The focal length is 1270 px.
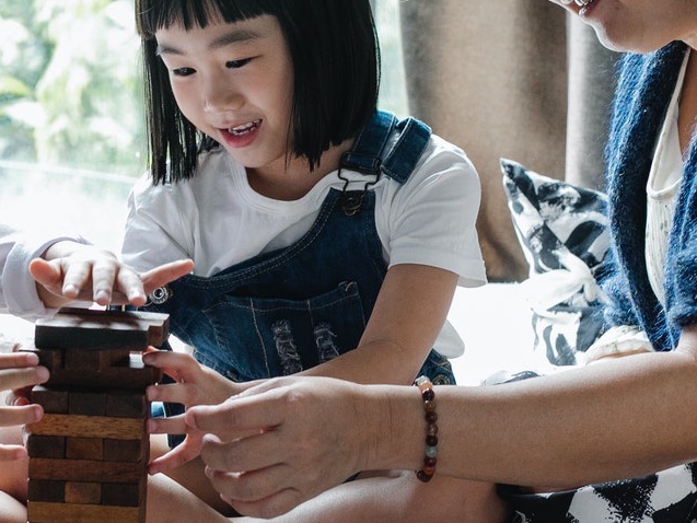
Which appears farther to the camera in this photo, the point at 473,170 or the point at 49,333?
the point at 473,170

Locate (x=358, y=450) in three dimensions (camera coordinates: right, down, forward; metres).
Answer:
(0.01, 0.15, 1.03)

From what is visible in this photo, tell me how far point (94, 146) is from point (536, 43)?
89 cm

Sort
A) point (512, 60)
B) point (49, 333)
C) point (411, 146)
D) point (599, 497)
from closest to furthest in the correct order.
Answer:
point (49, 333) < point (599, 497) < point (411, 146) < point (512, 60)

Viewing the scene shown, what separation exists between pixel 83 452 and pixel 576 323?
3.02 feet

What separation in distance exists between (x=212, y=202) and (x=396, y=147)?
0.24 meters

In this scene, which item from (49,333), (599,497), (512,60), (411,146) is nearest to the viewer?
(49,333)

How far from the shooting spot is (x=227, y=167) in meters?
1.55

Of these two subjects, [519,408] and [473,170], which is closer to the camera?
[519,408]

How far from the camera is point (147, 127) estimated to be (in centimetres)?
156

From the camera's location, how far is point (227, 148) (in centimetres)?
144

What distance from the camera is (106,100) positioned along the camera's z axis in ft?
8.29

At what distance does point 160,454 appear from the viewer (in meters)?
1.46

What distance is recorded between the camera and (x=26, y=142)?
8.29 feet

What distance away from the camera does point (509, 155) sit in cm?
239

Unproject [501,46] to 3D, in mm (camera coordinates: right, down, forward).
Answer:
(278, -392, 2359)

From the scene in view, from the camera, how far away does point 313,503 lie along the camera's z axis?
4.46ft

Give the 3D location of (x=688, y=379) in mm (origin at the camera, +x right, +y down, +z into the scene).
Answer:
(275, 96, 1057)

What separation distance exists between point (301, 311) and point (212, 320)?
114mm

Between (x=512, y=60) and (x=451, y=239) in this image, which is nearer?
(x=451, y=239)

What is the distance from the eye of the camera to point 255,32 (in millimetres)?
1390

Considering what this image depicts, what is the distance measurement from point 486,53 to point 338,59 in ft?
3.13

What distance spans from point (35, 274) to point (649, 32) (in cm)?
64
